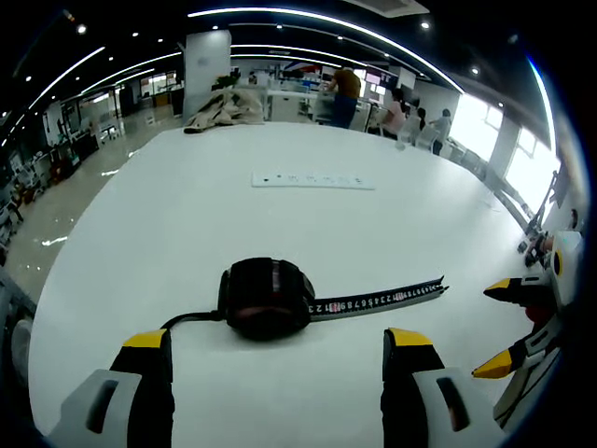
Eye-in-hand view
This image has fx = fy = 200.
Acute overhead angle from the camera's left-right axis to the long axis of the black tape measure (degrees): 7
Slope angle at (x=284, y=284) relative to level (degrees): 24
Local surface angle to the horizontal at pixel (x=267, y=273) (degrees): 4
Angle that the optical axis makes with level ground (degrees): 41
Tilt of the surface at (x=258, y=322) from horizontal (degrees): 86
